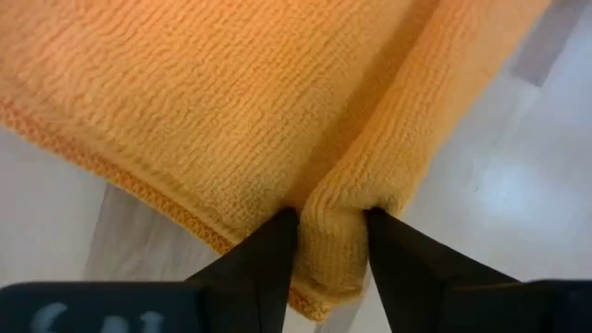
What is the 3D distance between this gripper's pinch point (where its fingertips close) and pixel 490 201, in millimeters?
68

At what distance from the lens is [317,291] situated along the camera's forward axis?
4.11 inches

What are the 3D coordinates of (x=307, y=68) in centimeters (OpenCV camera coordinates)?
(0.3, -3.1, 9.3)

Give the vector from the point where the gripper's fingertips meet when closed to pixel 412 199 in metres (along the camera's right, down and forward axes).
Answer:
(0.034, -0.008, 0.005)

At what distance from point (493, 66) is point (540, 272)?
99 millimetres

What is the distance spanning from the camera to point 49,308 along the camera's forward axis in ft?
0.117

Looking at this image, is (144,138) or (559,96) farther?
(559,96)

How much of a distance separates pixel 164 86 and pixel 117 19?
2.0 cm

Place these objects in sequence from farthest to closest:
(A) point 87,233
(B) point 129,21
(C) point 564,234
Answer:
(C) point 564,234 > (A) point 87,233 > (B) point 129,21

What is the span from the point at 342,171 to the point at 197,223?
0.050 m

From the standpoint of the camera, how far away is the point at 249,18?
88mm

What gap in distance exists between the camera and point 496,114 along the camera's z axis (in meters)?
0.108

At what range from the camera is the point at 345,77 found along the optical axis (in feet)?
0.315

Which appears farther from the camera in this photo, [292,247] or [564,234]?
[564,234]

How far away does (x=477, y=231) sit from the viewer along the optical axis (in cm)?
12.3

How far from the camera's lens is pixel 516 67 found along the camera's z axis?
4.08 inches

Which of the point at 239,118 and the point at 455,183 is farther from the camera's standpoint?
the point at 455,183

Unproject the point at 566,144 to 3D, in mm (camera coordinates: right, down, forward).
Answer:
(104, -10, 115)

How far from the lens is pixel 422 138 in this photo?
0.097 meters

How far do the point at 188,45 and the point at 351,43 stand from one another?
49 mm

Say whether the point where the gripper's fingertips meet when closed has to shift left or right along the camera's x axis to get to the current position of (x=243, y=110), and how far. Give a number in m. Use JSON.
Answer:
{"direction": "left", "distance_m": 0.027}

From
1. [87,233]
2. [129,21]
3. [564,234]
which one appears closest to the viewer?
[129,21]

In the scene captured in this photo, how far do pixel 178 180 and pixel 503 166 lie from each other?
119mm

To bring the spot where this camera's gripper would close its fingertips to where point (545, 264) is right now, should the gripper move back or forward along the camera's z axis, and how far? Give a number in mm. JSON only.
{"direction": "forward", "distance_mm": 23}

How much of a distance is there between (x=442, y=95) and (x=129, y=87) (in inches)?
3.70

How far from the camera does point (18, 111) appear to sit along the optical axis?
7.9 cm

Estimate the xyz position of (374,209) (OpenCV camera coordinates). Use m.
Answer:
(0.026, 0.014, 0.102)
